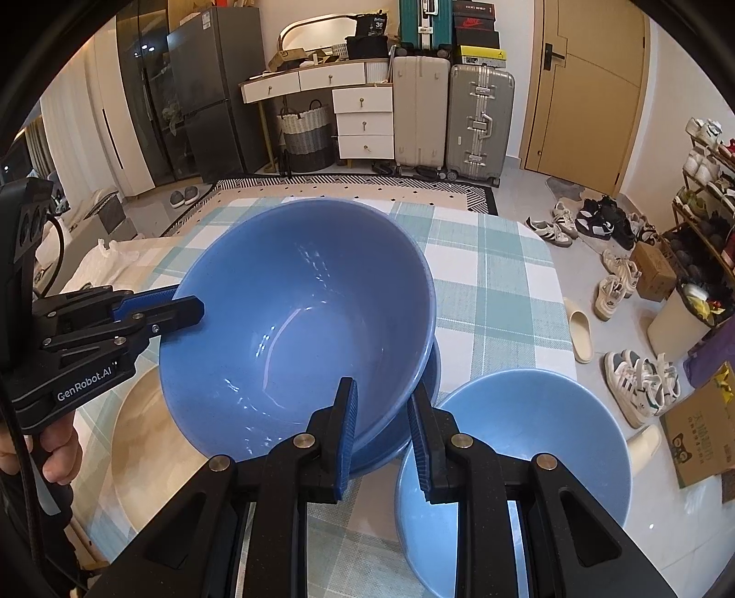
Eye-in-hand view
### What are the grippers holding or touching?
They are holding a blue bowl, tilted so that its inside shows.

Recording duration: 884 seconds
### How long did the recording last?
884 seconds

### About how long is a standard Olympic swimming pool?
A standard Olympic swimming pool is 50 metres long.

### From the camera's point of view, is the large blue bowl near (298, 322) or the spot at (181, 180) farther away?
The spot at (181, 180)

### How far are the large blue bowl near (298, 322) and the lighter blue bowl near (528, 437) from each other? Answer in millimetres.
About 211 millimeters

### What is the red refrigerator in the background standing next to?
The refrigerator is dark grey, not red; it's beside the dressing table.

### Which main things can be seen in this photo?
There are blue bowls, a cream plate, a checked cloth, suitcases, shoes, a white-drawered dressing table, a fridge and a door.

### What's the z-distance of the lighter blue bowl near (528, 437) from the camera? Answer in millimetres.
About 196 millimeters

